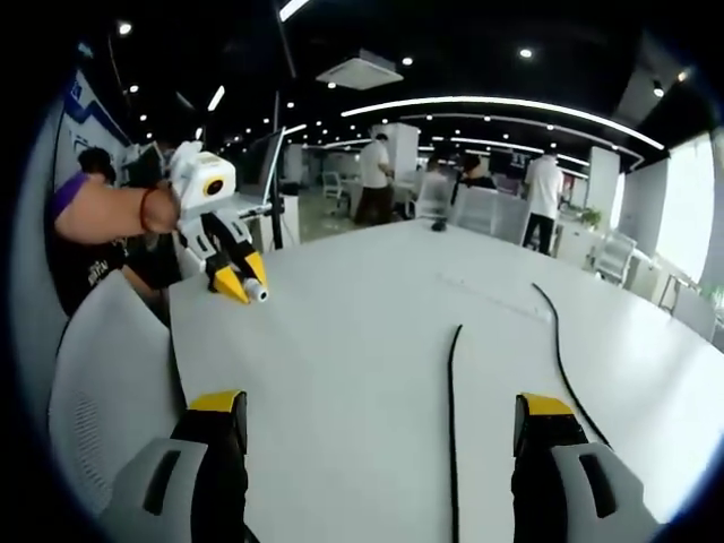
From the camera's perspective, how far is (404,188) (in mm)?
3477

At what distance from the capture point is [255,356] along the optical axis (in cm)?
31.2

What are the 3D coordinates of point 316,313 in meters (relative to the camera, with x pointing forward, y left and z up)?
(0.424, 0.102, -0.058)

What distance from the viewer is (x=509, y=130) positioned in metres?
4.078

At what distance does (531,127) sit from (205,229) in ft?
20.379

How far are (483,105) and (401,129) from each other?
189.1 centimetres

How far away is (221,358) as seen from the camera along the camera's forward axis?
0.299 metres

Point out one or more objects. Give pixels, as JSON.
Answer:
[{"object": "cable", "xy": [451, 410]}]

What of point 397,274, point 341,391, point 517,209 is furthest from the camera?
point 517,209

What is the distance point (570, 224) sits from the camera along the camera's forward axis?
2306 mm

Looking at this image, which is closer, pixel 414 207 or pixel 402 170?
pixel 414 207

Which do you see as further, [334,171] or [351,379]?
[334,171]

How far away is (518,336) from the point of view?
14.83 inches

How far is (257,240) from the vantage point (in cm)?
197.6

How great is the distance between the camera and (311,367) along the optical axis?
30.8cm

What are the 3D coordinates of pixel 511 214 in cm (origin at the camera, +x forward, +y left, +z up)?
(104.5, -71.1, 34.5)

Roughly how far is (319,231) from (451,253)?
3.269 m

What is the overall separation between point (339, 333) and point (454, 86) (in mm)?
4396
